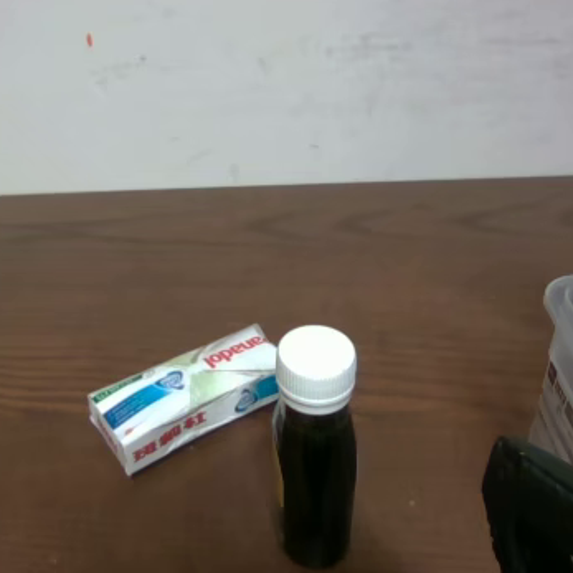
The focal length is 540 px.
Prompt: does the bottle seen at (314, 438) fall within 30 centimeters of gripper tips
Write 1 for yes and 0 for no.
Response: 1

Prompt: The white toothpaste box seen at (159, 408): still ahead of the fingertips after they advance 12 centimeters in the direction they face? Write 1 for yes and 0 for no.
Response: 1

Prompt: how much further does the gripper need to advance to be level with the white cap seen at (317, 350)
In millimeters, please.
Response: About 95 millimeters

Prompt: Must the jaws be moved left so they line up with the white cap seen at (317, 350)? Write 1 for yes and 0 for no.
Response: 0

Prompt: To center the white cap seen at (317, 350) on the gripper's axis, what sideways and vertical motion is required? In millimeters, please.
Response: Right by 38 millimeters, then down by 40 millimeters

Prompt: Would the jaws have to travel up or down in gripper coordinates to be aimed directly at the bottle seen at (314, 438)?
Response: Down

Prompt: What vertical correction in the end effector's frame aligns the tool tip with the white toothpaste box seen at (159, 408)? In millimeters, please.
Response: Down by 118 millimeters

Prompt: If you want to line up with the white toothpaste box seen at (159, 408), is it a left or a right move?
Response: Left

